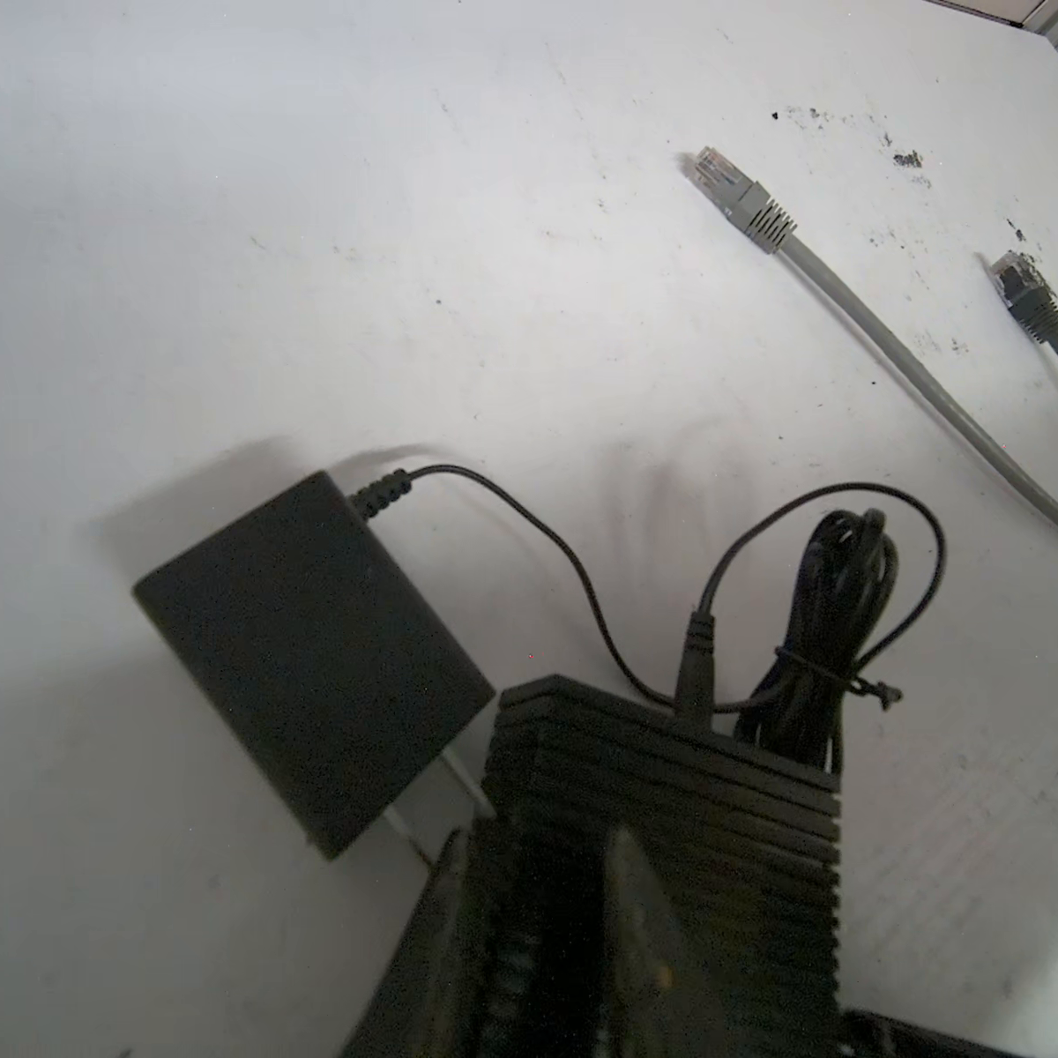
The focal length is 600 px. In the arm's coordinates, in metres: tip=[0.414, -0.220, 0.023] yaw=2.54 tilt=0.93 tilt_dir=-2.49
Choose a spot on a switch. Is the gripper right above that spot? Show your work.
Switch: pixel (666, 826)
Spot straight below the gripper: (531, 859)
Offset right in the picture ≈ 0.018 m
Offset up in the picture ≈ 0.004 m
Picture right, in the arm's axes = (cos(yaw), sin(yaw)) = (cos(2.54), sin(2.54)) = (-0.824, 0.566)
Picture up, in the arm's axes = (-sin(yaw), cos(yaw)) = (-0.566, -0.824)
Move = offset right × picture right + offset up × picture up = 0.018 × (-0.824, 0.566) + 0.004 × (-0.566, -0.824) = (-0.017, 0.007) m
Target = tip + move = (0.414, -0.220) + (-0.017, 0.007) = (0.397, -0.213) m
Distance to move = √((-0.017)² + 0.007²) = 0.018 m
Lined up (within 0.02 m)? 0.018 < 0.02, so yes
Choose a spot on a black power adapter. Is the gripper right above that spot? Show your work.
Black power adapter: pixel (309, 650)
Spot straight below the gripper: (531, 859)
Offset right in the picture ≈ -0.037 m
Offset up in the picture ≈ 0.027 m
Picture right, in the arm's axes = (cos(yaw), sin(yaw)) = (cos(2.54), sin(2.54)) = (-0.824, 0.566)
Picture up, in the arm's axes = (-sin(yaw), cos(yaw)) = (-0.566, -0.824)
Move = offset right × picture right + offset up × picture up = -0.037 × (-0.824, 0.566) + 0.027 × (-0.566, -0.824) = (0.015, -0.043) m
Target = tip + move = (0.414, -0.220) + (0.015, -0.043) = (0.429, -0.263) m
Distance to move = √(0.015² + (-0.043)²) = 0.046 m
Lined up (within 0.02 m)? 0.046 ≥ 0.02, so no
